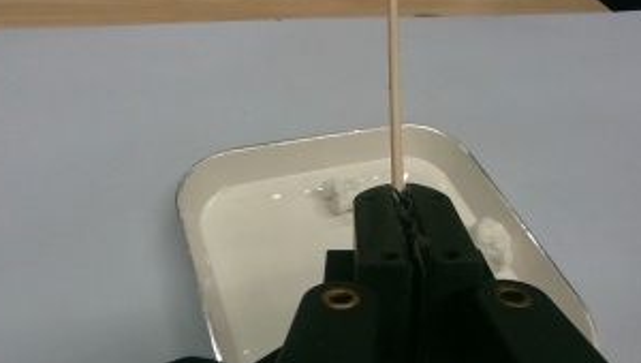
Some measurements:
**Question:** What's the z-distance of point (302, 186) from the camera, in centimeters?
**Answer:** That's 23.4 centimeters.

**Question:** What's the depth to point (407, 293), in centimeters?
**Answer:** 7.5 centimeters.

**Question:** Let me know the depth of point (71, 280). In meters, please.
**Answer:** The depth is 0.188 meters.

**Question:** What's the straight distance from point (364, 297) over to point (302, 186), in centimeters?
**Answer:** Somewhere around 16.5 centimeters.

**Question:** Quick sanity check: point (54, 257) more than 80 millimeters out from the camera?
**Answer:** Yes.

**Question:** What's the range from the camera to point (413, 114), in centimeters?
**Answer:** Somewhere near 29.1 centimeters.

